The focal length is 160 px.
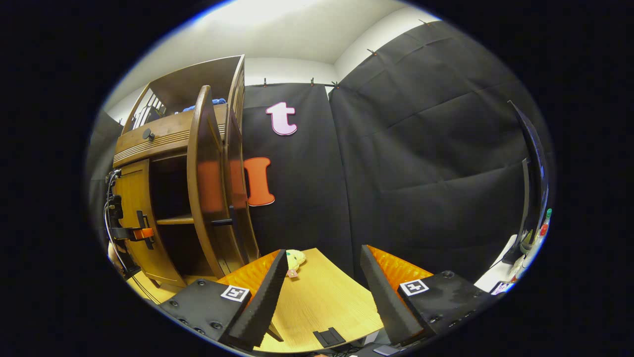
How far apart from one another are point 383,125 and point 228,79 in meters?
0.885

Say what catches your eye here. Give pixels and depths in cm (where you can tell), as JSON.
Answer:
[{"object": "table", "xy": [322, 302], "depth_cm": 40.2}, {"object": "monitor", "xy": [532, 183]}, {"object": "small yellow plush toy", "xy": [295, 258], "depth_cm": 75.1}]

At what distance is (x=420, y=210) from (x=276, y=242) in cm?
90.0

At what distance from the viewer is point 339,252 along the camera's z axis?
1.040m

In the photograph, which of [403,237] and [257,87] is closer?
[403,237]

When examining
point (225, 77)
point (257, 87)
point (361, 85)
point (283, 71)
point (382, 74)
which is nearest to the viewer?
point (225, 77)

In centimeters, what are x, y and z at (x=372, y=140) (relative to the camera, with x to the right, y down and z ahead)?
(31.9, -28.1, 85.6)

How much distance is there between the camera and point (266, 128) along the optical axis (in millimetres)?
1039

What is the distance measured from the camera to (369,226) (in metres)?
0.892

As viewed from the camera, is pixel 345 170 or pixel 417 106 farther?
pixel 345 170

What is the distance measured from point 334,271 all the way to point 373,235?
0.350 metres

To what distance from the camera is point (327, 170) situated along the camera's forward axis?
1098 mm

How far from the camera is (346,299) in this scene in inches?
15.77

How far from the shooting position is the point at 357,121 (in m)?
0.961

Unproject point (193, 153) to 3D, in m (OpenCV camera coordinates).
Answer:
(-0.150, -0.039, 0.144)

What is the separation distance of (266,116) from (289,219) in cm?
86.7

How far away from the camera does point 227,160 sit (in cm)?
42.2

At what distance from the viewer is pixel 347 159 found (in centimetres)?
108.9
